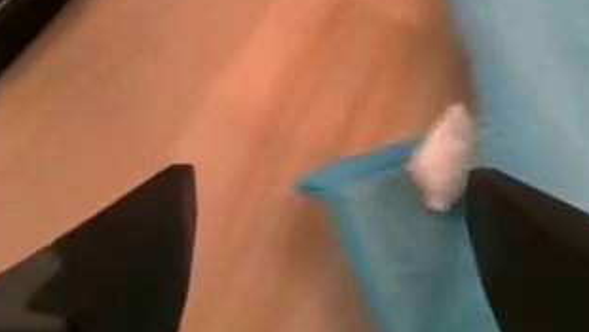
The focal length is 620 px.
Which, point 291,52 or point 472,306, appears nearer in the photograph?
point 472,306

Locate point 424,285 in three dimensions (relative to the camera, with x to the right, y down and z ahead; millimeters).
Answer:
(30, 27, 147)

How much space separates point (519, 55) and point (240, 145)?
8.5cm

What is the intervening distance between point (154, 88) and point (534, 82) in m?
0.10

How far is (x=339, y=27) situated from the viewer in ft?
0.57

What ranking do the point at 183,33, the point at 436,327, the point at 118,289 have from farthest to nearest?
the point at 183,33 → the point at 436,327 → the point at 118,289

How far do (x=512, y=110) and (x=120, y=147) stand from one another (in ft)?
0.34

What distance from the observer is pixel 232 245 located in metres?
0.15

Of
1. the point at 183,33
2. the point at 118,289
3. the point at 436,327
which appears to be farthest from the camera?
the point at 183,33

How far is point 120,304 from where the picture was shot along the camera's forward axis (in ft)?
0.24

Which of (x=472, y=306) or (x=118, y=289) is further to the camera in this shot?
(x=472, y=306)

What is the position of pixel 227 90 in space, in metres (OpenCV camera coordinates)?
(-0.018, -0.020, 0.162)

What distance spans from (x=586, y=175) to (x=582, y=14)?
0.06 meters

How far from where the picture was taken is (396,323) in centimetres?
14.2

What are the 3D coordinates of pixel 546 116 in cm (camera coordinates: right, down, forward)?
(6.7, -1.3, 16.5)

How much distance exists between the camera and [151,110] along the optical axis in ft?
0.52

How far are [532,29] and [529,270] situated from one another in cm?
11.5

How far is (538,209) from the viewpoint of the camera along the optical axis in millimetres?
89

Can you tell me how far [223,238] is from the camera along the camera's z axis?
0.484 feet

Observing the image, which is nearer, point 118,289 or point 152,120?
point 118,289

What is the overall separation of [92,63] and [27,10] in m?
0.02

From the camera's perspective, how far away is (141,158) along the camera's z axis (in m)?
0.15

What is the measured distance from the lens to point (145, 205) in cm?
8.9
